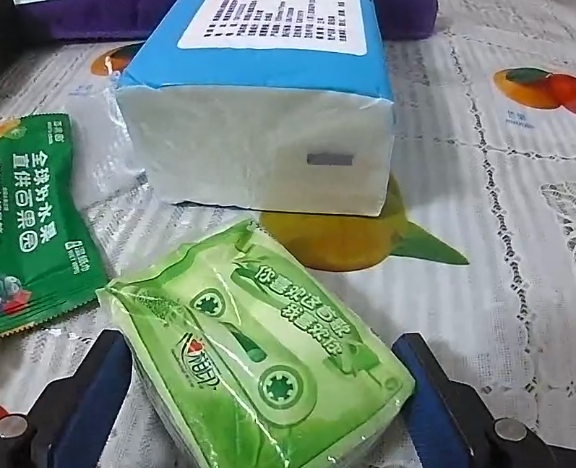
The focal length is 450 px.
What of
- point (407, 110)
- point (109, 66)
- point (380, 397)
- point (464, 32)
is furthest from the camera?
point (464, 32)

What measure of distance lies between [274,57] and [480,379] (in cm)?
11.7

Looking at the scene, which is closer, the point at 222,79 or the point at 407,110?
the point at 222,79

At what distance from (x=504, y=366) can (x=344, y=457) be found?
6.3cm

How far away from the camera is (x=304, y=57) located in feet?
0.43

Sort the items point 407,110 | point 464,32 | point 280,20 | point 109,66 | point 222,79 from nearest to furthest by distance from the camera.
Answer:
point 222,79 < point 280,20 < point 407,110 < point 109,66 < point 464,32

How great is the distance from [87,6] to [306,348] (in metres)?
0.27

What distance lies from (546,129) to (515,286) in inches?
4.28

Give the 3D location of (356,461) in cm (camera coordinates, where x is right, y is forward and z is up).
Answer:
(1.9, 10.5, -5.9)

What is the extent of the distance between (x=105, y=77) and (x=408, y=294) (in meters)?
0.21

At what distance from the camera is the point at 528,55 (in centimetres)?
25.4

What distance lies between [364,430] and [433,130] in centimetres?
14.9

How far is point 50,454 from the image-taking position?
64 mm

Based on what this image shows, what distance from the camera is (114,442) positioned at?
11.0 centimetres

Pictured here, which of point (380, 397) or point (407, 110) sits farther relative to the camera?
point (407, 110)

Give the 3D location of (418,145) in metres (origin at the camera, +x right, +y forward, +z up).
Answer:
(0.059, 0.191, 0.039)

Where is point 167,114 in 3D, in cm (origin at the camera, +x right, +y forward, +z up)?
(-3.8, 13.4, 3.8)

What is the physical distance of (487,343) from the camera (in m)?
0.13

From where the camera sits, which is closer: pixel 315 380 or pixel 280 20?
pixel 315 380

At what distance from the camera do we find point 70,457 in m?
0.07

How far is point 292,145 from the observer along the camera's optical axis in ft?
0.46

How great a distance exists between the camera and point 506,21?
29.4 centimetres

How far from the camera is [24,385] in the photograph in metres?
0.12
